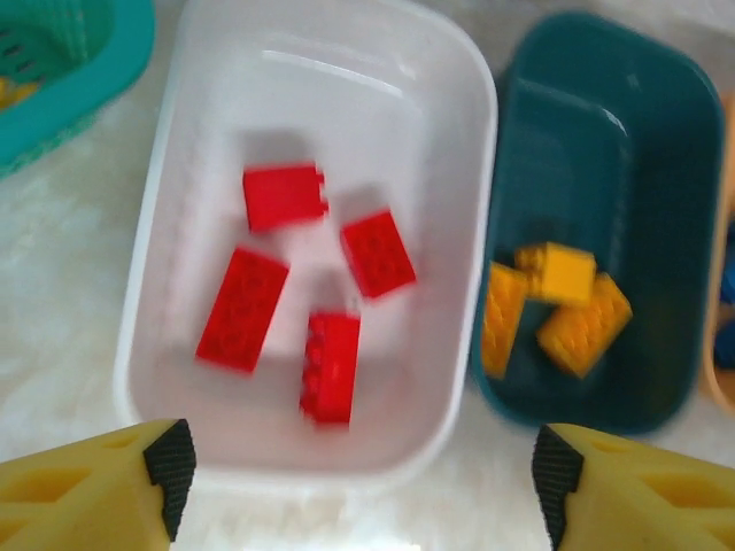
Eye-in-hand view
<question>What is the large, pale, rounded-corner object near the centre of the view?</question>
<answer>It is a white plastic tub.</answer>
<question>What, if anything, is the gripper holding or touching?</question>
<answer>Nothing; its jaws are empty.</answer>
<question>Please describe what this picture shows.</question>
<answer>The picture shows a slightly blurred overhead view of a white tub containing four red toy bricks beside a dark teal tub of yellow-orange bricks, with parts of other containers at the edges and yellow and black gripper fingers in the lower corners.</answer>
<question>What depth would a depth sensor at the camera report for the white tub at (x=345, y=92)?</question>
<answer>Around 28.0 centimeters</answer>
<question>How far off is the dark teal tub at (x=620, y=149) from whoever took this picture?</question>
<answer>Around 34.1 centimeters</answer>
